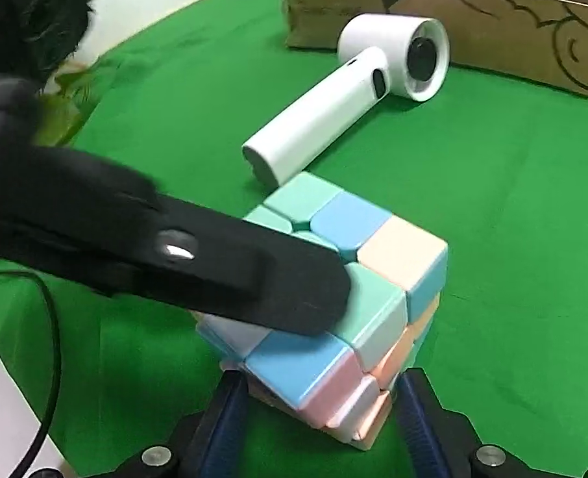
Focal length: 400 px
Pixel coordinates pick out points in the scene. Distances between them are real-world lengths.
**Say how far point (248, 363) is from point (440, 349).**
8.1 cm or so.

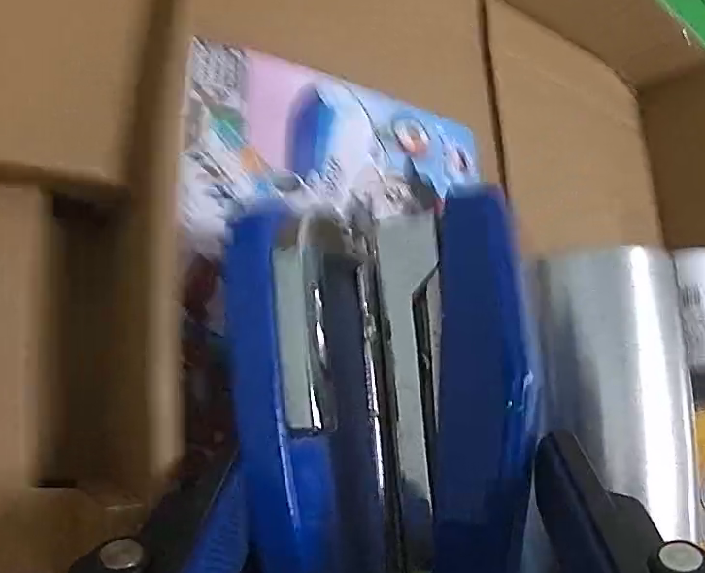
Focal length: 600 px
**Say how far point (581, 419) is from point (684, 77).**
30.0 cm or so.

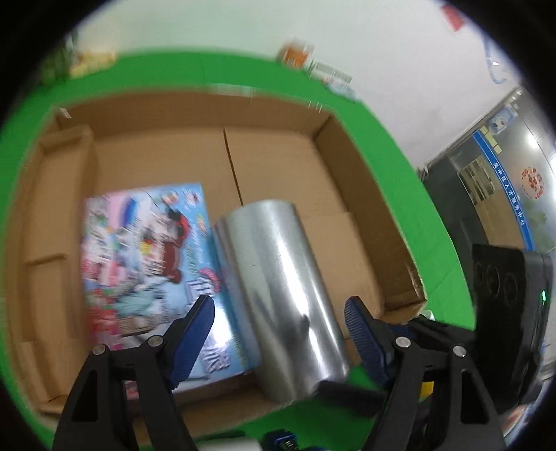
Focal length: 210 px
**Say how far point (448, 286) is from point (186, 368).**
54.6 cm or so.

